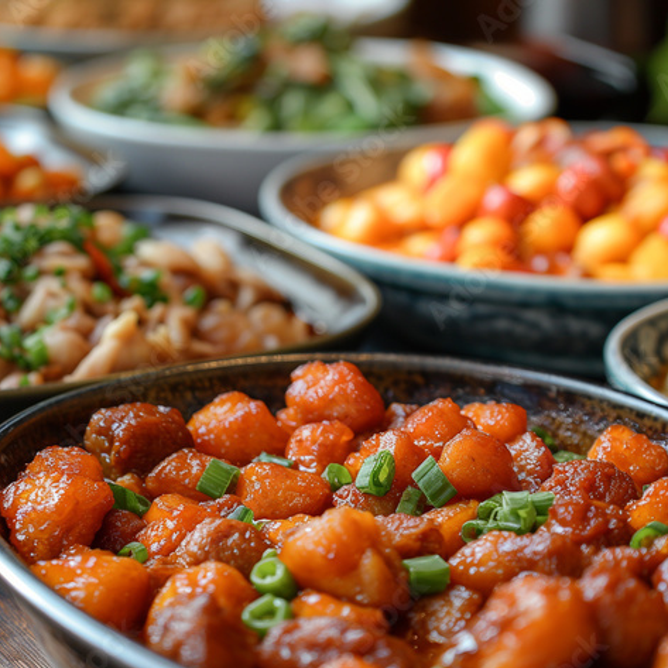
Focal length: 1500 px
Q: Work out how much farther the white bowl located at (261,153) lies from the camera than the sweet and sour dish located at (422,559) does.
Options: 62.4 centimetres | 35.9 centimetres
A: 35.9 centimetres
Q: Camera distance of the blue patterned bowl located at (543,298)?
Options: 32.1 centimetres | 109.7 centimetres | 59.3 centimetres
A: 59.3 centimetres
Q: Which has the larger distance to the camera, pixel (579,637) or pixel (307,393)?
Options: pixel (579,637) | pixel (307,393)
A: pixel (307,393)
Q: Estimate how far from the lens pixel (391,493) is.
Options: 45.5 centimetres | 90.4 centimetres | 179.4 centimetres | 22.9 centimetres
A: 45.5 centimetres
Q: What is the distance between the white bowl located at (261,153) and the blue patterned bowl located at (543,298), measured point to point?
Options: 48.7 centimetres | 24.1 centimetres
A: 24.1 centimetres
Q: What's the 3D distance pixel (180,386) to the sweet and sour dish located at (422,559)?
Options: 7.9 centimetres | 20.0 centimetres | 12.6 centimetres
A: 12.6 centimetres
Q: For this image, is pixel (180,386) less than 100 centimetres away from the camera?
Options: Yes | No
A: Yes
